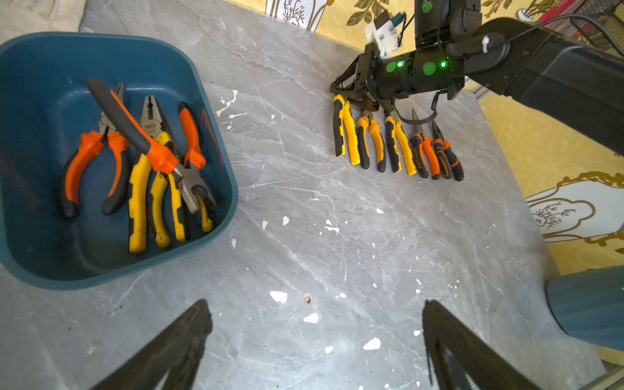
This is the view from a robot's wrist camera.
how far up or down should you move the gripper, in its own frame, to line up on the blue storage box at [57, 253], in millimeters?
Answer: Move the gripper 49 millimeters down.
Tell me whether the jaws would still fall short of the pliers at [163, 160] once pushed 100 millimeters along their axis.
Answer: Yep.
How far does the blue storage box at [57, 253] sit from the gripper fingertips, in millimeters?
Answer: It's 252 millimeters.
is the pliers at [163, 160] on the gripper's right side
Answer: Nope.
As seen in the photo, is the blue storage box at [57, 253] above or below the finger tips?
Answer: The blue storage box at [57, 253] appears above the finger tips in the photo.
